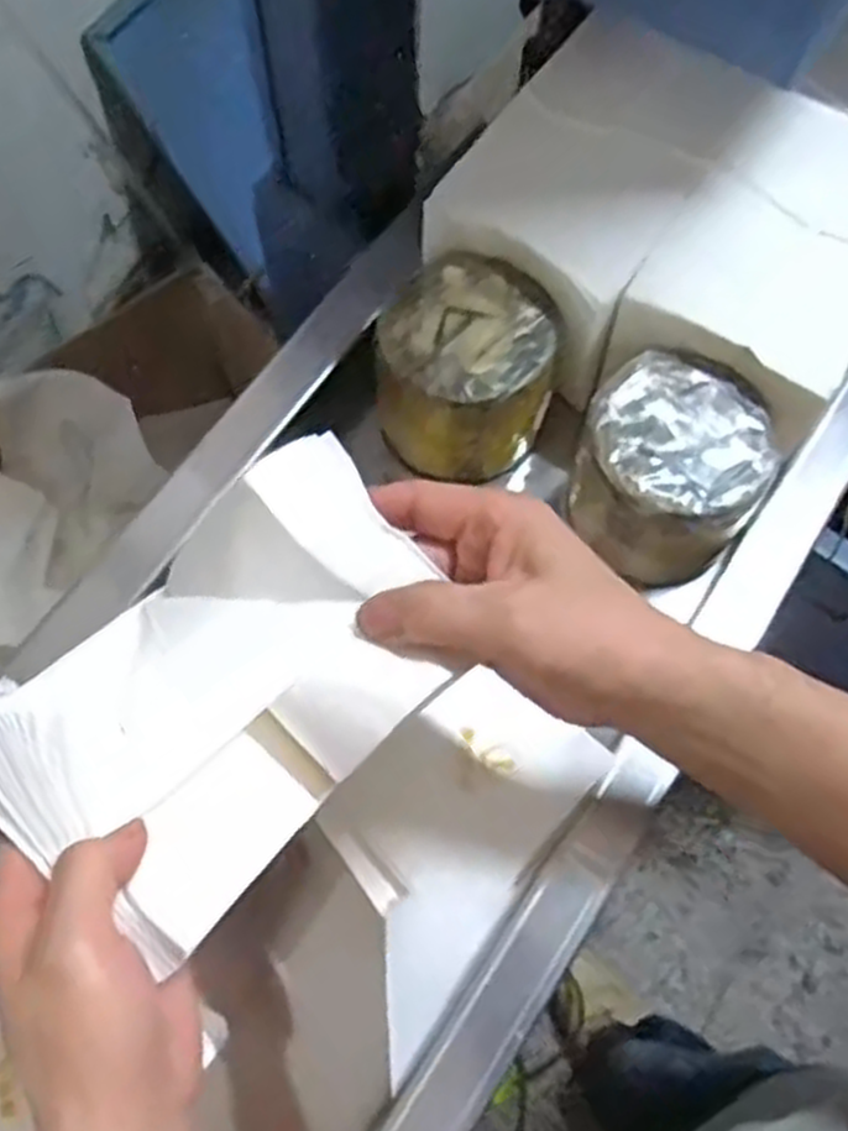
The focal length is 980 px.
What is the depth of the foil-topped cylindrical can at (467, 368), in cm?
55.4
